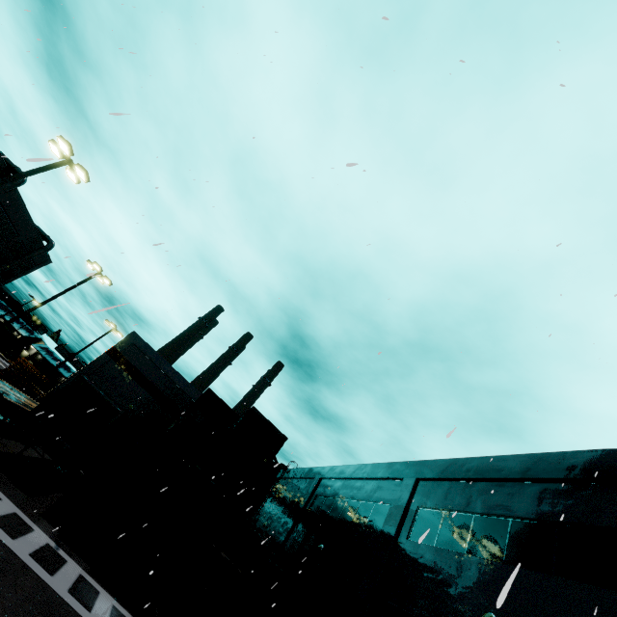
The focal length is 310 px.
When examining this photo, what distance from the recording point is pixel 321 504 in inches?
850

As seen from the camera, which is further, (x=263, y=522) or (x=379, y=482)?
(x=263, y=522)

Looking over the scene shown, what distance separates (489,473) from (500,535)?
2.17 m

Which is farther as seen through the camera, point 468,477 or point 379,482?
point 379,482

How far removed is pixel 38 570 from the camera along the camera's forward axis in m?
7.93

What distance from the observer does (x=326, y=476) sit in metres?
23.4

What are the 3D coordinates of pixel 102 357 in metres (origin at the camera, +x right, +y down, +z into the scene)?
(-20.94, 4.95, 31.39)

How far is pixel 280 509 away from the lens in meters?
26.3

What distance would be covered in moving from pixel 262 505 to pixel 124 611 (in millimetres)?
21692

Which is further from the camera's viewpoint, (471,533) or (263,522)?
(263,522)

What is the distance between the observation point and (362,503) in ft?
58.7

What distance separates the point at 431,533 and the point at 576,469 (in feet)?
20.0

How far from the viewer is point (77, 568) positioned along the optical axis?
32.2 ft

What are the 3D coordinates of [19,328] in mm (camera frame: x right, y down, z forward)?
(-69727, 4773, 74500)

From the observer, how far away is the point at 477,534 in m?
11.0

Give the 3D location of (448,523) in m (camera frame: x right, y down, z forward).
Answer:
(5.62, 8.59, 12.35)

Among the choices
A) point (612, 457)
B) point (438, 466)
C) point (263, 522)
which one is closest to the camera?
point (612, 457)

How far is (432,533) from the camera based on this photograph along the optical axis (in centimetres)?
1259

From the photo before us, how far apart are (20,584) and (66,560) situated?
11.3 ft

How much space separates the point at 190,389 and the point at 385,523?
24705mm

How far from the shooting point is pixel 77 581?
9.08 m

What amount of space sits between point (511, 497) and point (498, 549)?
1.74m

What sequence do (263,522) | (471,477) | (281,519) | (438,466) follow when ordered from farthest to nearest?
(263,522)
(281,519)
(438,466)
(471,477)
